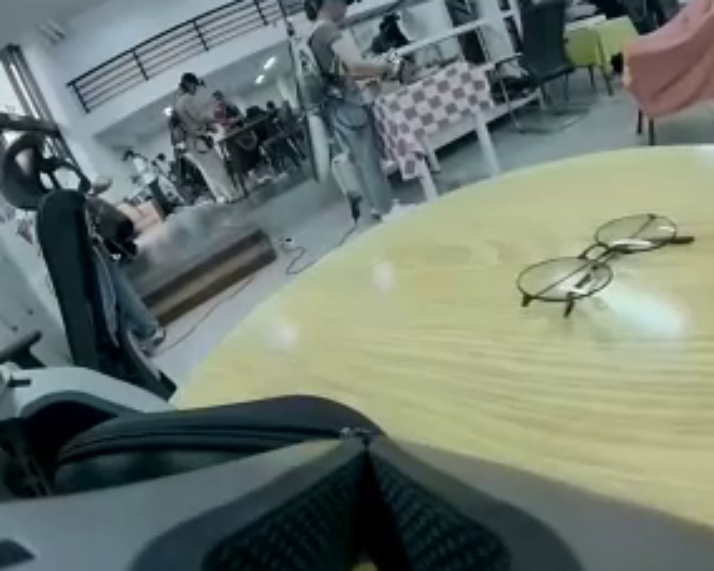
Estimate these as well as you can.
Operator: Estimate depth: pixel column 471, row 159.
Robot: 2.803 meters
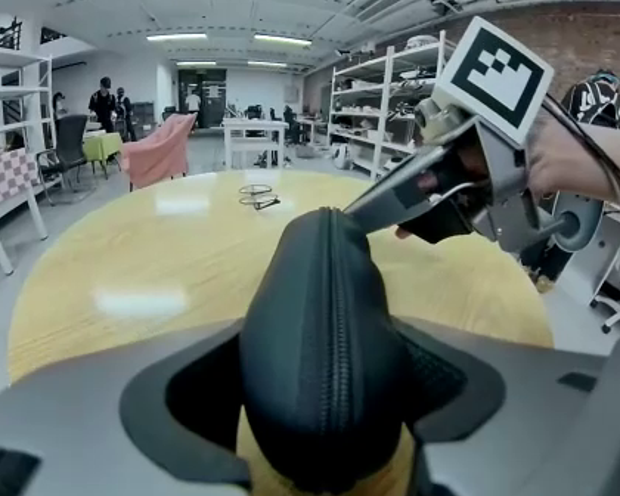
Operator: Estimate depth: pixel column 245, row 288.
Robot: 0.187 meters
